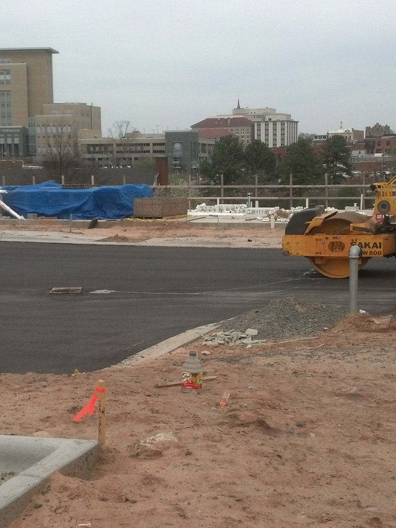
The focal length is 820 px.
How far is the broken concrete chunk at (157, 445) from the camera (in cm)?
553.5
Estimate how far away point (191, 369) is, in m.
7.297
